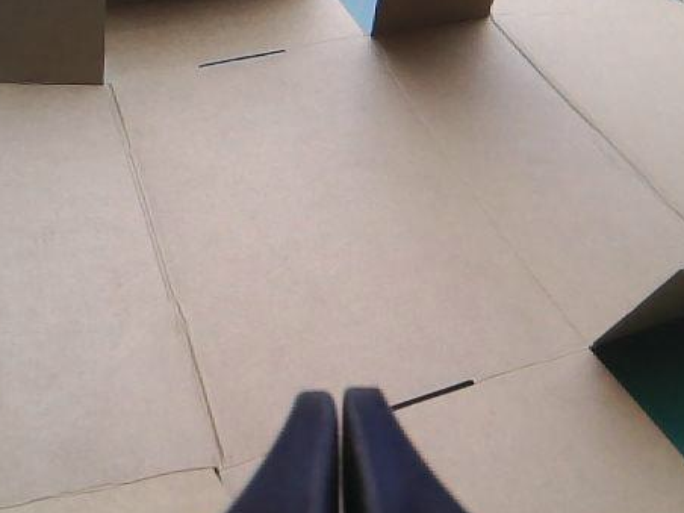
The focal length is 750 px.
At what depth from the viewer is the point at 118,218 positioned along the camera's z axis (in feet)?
1.43

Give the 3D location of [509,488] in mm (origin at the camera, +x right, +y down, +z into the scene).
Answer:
(67, 94, 305)

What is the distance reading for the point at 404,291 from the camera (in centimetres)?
39.1

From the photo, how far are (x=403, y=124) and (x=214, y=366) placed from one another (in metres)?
0.24

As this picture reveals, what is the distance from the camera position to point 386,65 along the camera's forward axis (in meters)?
0.57

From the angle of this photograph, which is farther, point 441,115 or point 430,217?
point 441,115

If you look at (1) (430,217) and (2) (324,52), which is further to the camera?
(2) (324,52)

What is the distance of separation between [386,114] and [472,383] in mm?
241

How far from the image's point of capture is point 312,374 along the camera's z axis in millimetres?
350

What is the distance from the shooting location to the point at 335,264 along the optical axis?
0.41m

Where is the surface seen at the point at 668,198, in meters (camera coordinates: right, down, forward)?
(0.193, -0.034, 0.448)

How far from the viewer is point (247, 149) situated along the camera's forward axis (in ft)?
1.60

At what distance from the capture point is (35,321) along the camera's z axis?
37.0cm

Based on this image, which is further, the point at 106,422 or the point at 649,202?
the point at 649,202

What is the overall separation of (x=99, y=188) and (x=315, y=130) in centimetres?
14.7

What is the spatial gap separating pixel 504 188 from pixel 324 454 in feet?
1.26

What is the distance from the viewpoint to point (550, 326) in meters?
0.37

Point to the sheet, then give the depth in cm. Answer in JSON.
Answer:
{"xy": [341, 224], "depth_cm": 43.4}
